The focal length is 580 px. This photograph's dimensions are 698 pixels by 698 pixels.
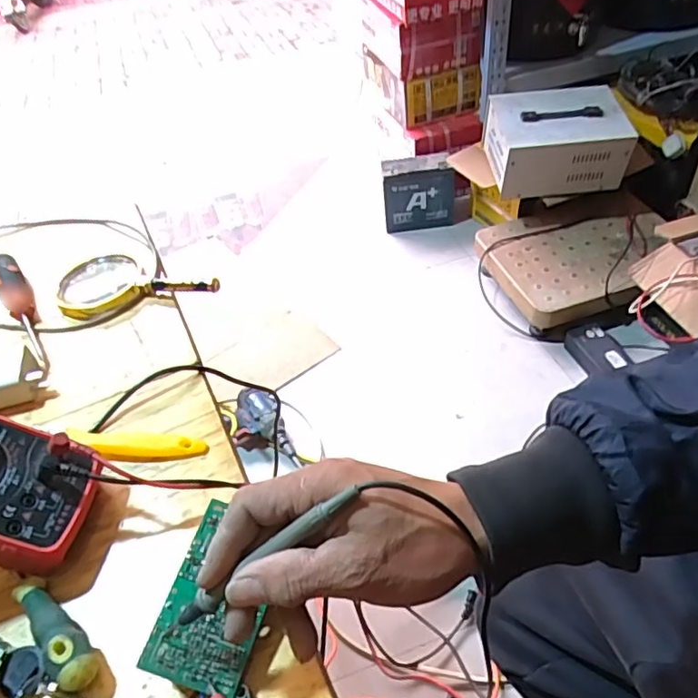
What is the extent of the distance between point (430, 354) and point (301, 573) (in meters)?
0.99

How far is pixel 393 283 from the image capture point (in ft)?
4.63

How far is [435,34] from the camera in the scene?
4.347 feet

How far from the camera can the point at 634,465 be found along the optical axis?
11.28 inches

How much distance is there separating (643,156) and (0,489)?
4.546 ft

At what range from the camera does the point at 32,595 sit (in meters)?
0.36

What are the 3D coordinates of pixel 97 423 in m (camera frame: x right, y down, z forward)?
(-0.202, 0.060, 0.471)

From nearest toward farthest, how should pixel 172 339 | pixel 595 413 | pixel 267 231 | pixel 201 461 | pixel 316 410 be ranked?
pixel 595 413 → pixel 201 461 → pixel 172 339 → pixel 316 410 → pixel 267 231

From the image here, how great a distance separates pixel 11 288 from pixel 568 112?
112.0 centimetres

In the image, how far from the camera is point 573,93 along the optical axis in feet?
4.17

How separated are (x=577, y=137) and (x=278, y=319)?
0.73m

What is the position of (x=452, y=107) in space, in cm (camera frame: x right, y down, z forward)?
(26.4, -61.2, 150.0)

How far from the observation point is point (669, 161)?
1318 millimetres

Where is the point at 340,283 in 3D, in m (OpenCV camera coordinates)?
(-0.019, -0.159, 1.435)

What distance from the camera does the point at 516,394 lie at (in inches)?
44.84

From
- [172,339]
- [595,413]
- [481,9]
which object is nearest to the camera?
[595,413]

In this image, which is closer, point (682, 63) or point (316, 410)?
point (316, 410)

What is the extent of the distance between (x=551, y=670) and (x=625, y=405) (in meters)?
0.43

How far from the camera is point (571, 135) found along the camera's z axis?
1.19 m

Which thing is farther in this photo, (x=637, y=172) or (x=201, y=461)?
(x=637, y=172)

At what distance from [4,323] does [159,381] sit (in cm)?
19.7

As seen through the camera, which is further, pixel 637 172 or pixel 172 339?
pixel 637 172

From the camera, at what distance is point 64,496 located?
0.39 meters
